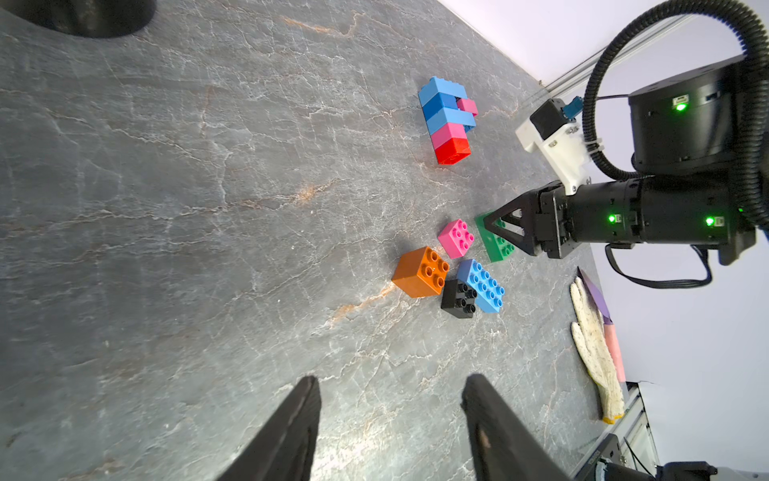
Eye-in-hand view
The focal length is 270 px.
By the rule that equal-sized things look smaller with distance, which of two equal-sized objects at these positions would seem largest, the orange square brick located at (x=423, y=269) or the pink square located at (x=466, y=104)?
the orange square brick
With a depth crop keeping only points farther than some threshold, which of the orange square brick located at (x=423, y=269) or the pink square could be kept while the other is removed?
the pink square
Seen from the wrist camera, if a straight sideways move brings the gripper against the pink brick located at (x=455, y=237), which side of the pink brick located at (x=455, y=237), left or right, stays untouched?
right
